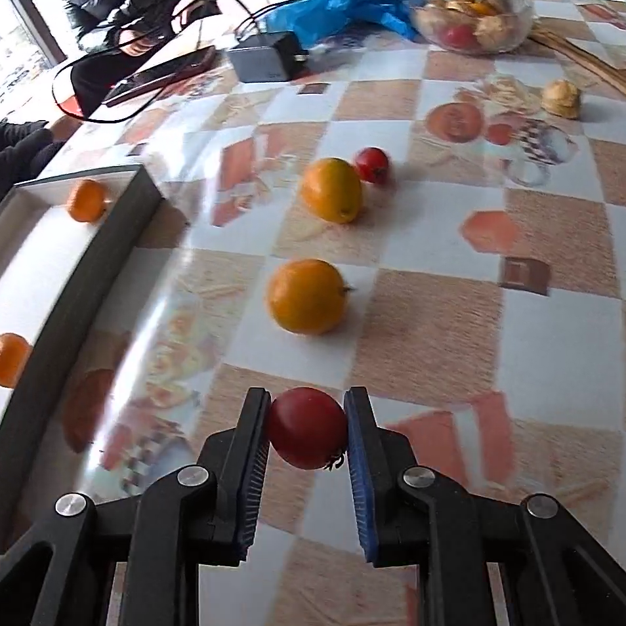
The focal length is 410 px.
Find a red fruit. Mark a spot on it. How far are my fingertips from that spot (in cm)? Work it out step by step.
Where the fingertips would meet: pixel (311, 407), depth ≈ 12.9 cm
Red fruit: pixel (306, 426), depth ≈ 10.2 cm
Forward = object depth - fingertip depth = 10.2 - 12.9 = -2.7 cm
Right of the fingertips ≈ -0.2 cm
Down from the fingertips ≈ -0.2 cm
Total distance = √(forward² + right² + down²) = √((-2.7)² + (-0.2)² + (-0.2)²) = 2.7 cm
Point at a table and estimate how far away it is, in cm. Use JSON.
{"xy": [600, 307], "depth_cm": 15.6}
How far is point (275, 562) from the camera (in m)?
0.138
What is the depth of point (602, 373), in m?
0.141
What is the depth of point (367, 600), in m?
0.121
